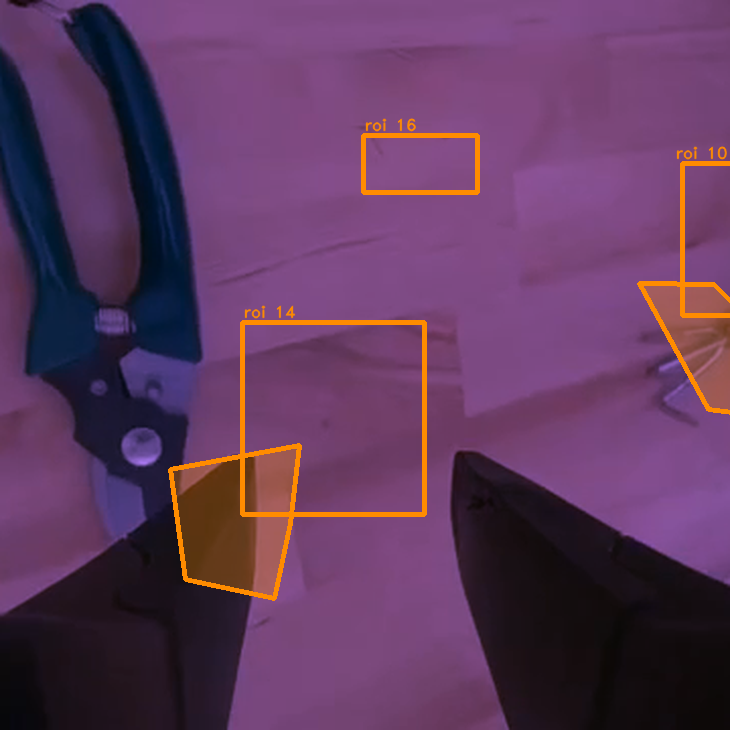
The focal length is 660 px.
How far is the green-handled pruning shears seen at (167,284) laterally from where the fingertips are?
left by 4.7 centimeters
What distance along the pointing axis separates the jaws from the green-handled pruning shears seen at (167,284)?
around 8.4 centimeters
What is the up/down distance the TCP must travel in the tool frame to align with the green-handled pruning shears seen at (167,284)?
up by 1.3 centimeters
